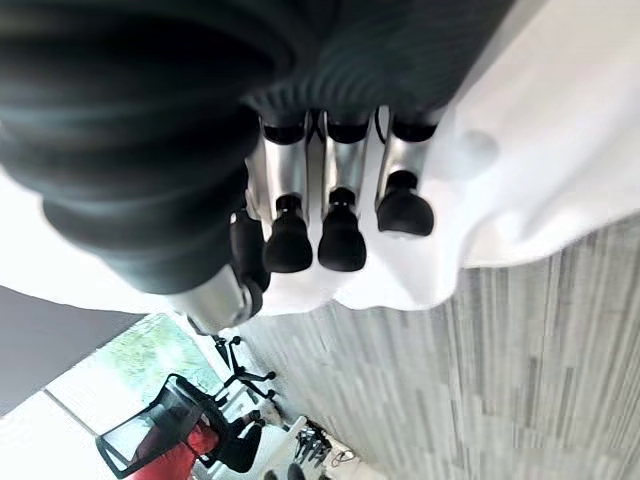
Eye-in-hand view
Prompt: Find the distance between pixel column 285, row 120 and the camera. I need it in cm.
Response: 11

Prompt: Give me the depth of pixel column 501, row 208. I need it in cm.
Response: 18

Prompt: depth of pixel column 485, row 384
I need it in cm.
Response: 99

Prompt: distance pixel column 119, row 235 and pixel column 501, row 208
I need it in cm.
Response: 19

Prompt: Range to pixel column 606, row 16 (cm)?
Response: 12

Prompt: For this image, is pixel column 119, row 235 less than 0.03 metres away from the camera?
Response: No

